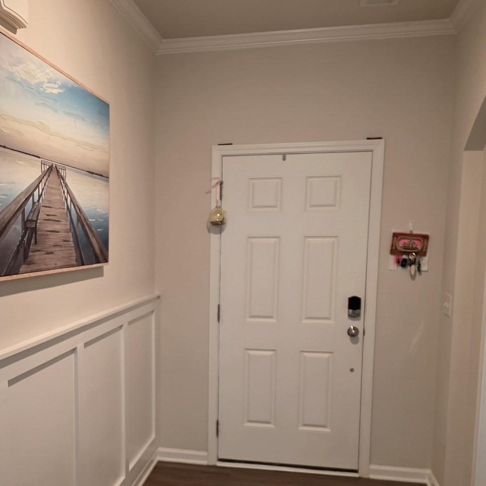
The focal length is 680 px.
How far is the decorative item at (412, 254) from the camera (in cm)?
411.4
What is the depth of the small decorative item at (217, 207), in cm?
430.6
